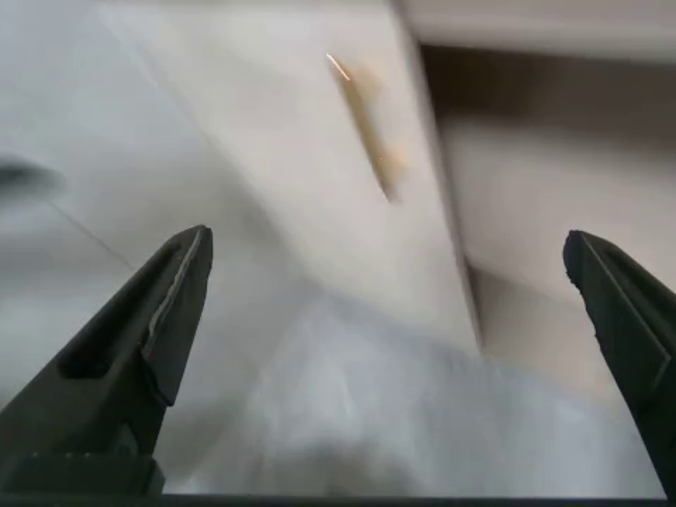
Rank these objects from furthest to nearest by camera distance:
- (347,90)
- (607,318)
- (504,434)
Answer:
(504,434) → (347,90) → (607,318)

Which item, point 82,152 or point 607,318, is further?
point 82,152

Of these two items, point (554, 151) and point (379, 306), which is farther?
point (379, 306)

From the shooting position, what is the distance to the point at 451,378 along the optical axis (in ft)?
2.958

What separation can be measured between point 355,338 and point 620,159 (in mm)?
633

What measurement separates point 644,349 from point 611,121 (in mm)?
637

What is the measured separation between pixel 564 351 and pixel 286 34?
61.5 cm

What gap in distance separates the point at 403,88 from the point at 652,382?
1.002ft

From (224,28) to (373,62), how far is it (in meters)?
0.159

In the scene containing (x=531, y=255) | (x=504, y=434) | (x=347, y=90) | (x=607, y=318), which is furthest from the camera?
(x=504, y=434)

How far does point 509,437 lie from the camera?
81.2 cm

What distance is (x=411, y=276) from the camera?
0.660 metres

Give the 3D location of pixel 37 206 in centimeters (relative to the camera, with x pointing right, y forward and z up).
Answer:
(-37.1, 58.3, 5.9)

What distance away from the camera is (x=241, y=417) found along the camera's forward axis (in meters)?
1.030

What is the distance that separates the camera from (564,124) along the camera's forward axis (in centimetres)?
62.5

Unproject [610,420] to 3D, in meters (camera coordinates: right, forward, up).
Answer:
(0.468, 0.761, -0.286)

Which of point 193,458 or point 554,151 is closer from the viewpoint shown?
point 554,151

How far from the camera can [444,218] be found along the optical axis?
479mm

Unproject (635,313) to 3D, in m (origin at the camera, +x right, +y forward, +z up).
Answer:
(0.060, 0.089, -0.012)

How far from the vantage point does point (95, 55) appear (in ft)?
1.825

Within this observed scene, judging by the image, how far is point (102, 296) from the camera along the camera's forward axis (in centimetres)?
70.1

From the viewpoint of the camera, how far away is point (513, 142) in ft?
2.099

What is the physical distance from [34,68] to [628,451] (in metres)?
0.996
